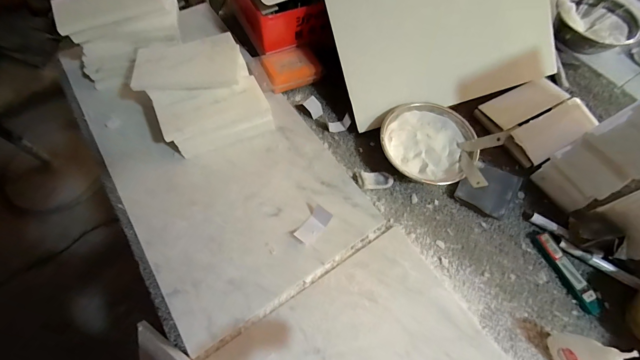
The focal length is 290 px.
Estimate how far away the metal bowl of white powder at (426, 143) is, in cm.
47.1
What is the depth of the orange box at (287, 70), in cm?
53.0
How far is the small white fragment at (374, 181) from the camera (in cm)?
45.8
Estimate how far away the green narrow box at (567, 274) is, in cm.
41.3
